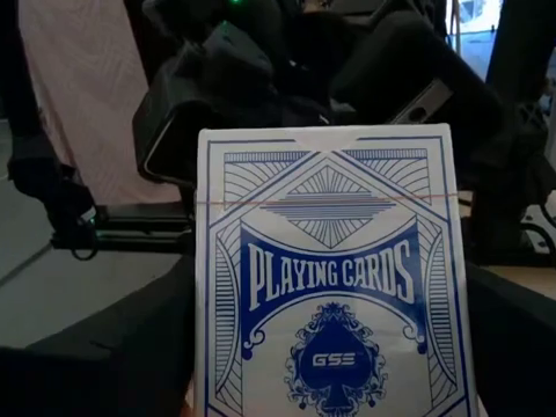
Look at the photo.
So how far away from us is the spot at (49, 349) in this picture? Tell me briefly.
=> Looks like 57 mm.
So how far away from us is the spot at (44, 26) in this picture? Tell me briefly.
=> Looks like 1969 mm.
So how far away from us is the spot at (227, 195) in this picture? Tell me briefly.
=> Looks like 90 mm.
